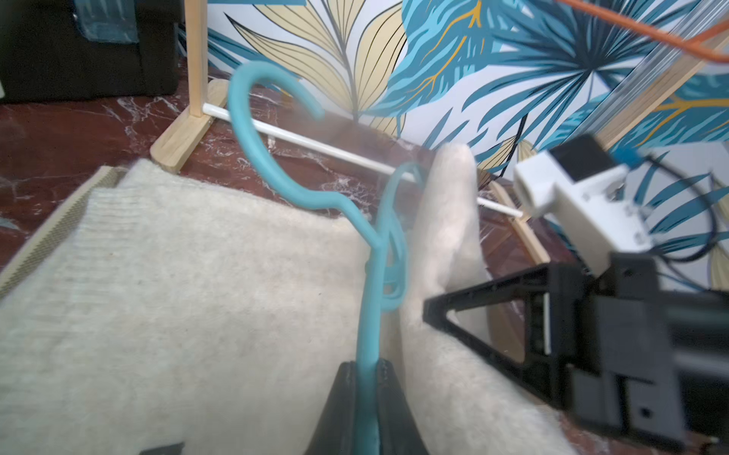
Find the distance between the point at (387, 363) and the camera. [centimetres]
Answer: 8.9 centimetres
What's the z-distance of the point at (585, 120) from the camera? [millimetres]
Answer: 621 millimetres
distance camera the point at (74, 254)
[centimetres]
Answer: 16.8 centimetres
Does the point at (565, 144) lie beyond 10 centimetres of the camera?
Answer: yes
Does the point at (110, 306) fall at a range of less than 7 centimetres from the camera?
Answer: no
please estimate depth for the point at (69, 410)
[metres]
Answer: 0.127 metres
